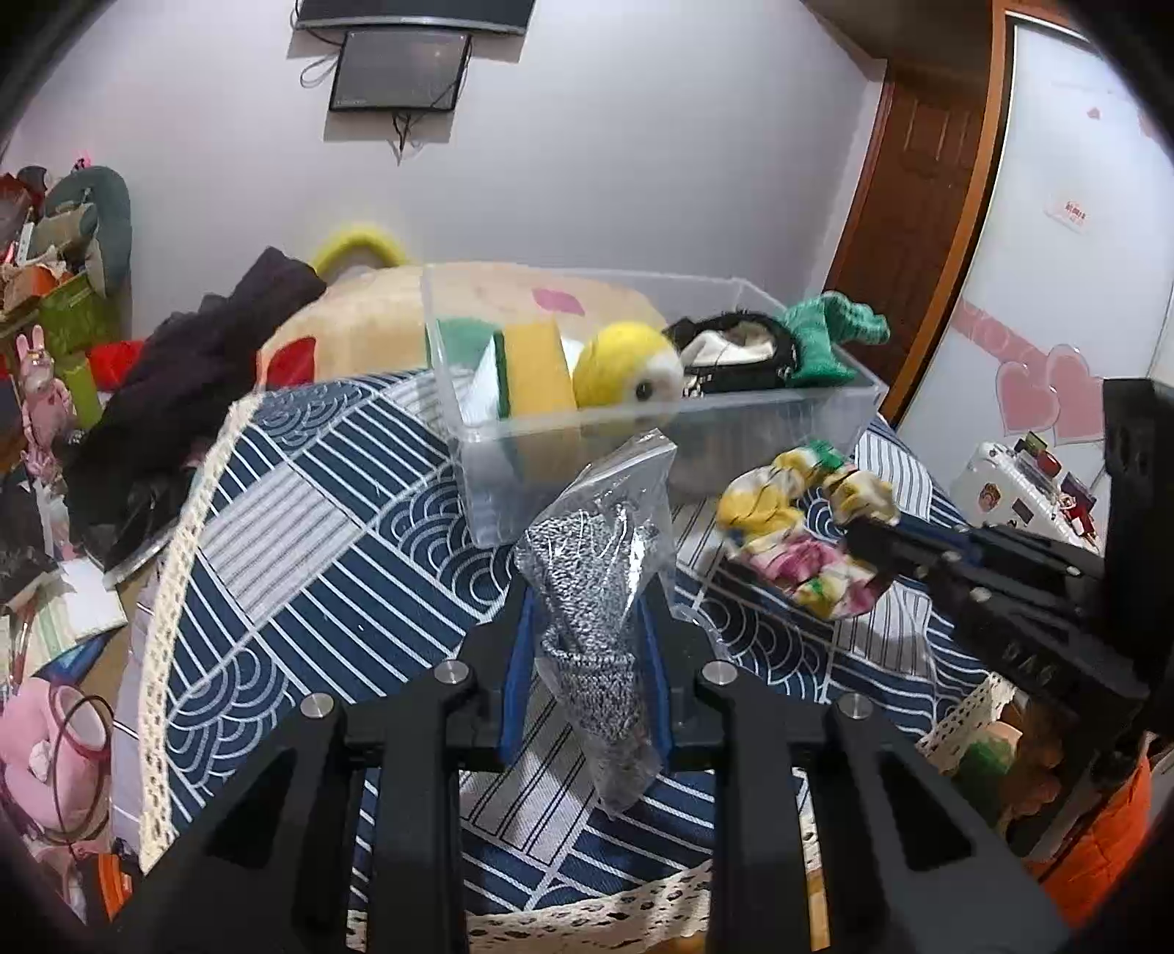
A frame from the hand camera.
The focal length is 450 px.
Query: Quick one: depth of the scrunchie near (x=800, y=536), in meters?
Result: Approximately 0.166 meters
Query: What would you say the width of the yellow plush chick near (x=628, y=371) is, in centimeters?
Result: Approximately 4.3 centimeters
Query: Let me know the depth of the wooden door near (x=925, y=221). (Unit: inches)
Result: Approximately 53.2 inches
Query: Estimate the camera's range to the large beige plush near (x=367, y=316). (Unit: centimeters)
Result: Approximately 50.6 centimeters
